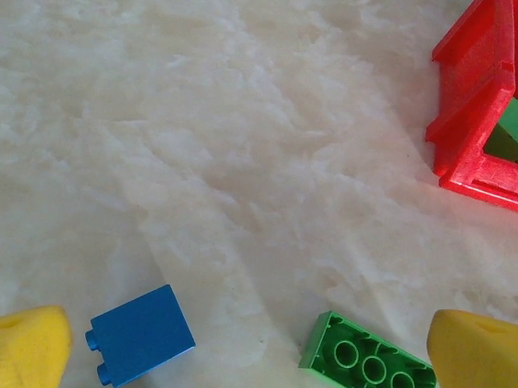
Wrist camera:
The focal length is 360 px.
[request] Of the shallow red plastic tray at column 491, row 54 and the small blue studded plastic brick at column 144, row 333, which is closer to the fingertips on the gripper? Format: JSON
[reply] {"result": "small blue studded plastic brick"}
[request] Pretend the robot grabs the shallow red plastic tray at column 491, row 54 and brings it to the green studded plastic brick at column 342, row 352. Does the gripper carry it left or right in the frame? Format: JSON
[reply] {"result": "left"}
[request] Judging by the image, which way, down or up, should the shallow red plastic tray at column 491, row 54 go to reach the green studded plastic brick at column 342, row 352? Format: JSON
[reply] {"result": "down"}
